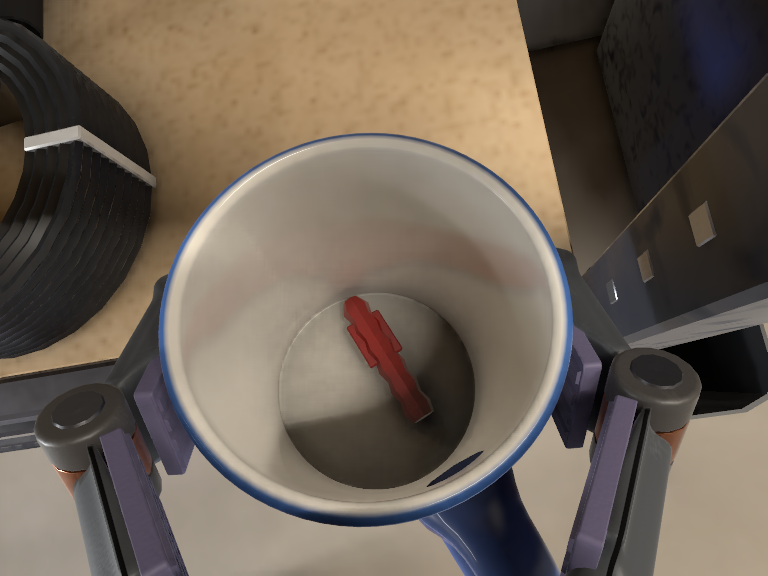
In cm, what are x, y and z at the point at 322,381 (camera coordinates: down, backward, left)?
(3.3, -18.7, 2.1)

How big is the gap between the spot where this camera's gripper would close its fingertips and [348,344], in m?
0.06

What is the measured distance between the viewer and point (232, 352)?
137 mm

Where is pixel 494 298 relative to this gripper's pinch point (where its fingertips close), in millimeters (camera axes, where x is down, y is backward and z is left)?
(-4, -7, -33)

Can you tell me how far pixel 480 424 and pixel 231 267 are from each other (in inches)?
3.21

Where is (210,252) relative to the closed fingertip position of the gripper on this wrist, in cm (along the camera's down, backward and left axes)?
(-1.4, 2.2, 3.3)

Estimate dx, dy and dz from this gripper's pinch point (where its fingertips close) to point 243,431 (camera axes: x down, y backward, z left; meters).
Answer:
(0.026, 0.016, 0.028)

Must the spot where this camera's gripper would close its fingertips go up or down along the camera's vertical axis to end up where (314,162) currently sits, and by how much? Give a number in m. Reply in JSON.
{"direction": "up", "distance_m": 0.034}

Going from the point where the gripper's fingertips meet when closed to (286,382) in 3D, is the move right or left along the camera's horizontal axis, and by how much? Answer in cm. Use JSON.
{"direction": "left", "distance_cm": 3.0}

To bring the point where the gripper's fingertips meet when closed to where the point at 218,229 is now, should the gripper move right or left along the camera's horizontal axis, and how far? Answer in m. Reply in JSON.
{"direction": "left", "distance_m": 0.031}

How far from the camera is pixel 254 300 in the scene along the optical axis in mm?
147

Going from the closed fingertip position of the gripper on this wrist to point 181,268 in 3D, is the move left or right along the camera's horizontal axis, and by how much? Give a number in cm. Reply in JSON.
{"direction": "left", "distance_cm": 3.6}

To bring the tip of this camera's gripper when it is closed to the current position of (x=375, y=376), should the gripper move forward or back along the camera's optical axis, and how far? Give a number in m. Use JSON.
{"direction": "forward", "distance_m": 0.052}

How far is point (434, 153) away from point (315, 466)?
113 mm

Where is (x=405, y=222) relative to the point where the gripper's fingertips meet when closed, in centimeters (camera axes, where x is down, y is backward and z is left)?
(-2.4, -1.0, -1.0)

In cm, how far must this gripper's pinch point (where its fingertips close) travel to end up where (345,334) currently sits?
5.9

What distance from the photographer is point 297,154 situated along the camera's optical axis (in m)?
0.12

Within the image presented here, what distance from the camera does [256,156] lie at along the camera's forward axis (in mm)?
343

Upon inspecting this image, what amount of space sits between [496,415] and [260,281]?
2.77 inches

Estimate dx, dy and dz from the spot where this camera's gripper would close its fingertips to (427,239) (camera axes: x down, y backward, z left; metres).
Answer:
(-0.020, -0.014, -0.016)
